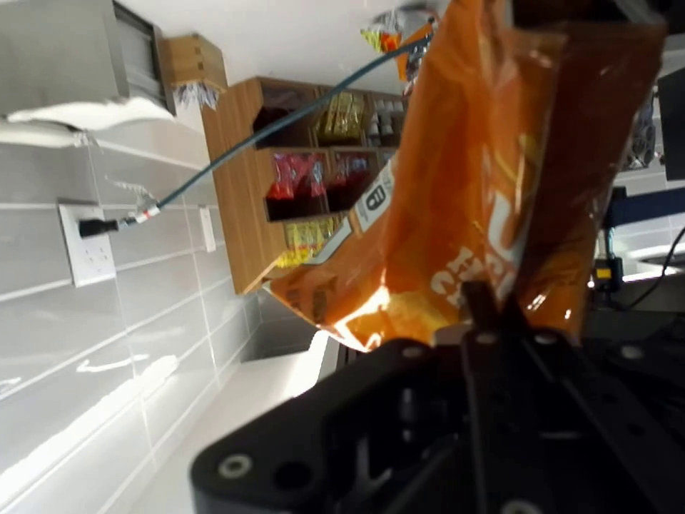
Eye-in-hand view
From where the camera is, is the spot at <402, 361> the more distant one compared to the bag located at <455, 186>?
A) Yes
B) No

B

From where the camera is, is the spot at <647, 251> the more distant one compared to the spot at <439, 376>?
A) No
B) Yes

B

From where the camera is, is the spot at <190, 253> the more distant one compared to the spot at <465, 326>?
A) Yes
B) No

A

